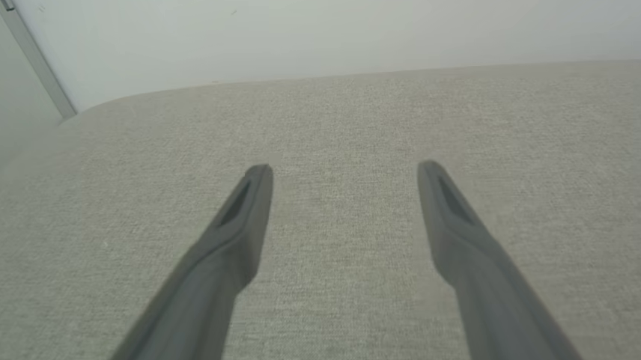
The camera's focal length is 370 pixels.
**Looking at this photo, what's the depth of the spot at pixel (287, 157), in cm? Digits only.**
29.4

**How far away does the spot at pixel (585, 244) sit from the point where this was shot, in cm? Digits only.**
18.9

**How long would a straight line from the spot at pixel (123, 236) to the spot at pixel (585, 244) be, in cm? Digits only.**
28.1

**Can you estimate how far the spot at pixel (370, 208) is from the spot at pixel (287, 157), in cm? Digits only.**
8.9

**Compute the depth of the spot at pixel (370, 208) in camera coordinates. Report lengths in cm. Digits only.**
23.6

